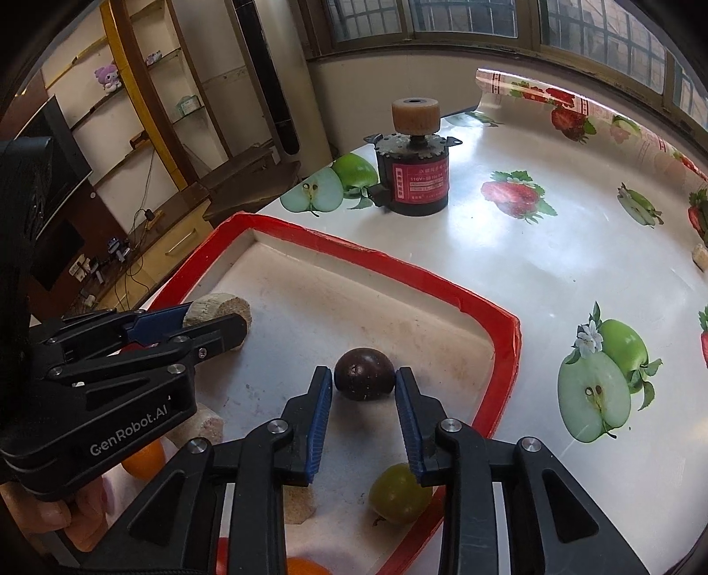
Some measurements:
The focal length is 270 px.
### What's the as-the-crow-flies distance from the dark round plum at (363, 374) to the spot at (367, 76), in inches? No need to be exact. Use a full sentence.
The spot at (367, 76) lies at a distance from the dark round plum at (363, 374) of about 67 in.

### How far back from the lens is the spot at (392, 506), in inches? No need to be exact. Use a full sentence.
The estimated depth of the spot at (392, 506) from the camera is 3 in.

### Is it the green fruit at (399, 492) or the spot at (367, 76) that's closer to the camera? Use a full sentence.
Between the green fruit at (399, 492) and the spot at (367, 76), the lens is nearest to the green fruit at (399, 492).

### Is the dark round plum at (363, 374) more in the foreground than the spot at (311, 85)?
yes

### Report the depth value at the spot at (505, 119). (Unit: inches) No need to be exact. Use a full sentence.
Relative to the camera, the spot at (505, 119) sits at a depth of 12 in.

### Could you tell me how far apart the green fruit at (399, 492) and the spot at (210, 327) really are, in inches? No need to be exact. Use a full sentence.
From the green fruit at (399, 492) to the spot at (210, 327) it is 5 in.

